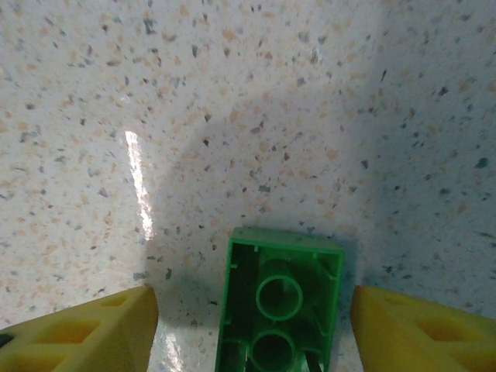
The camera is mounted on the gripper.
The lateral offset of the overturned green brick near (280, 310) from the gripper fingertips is 0.8 cm to the right.
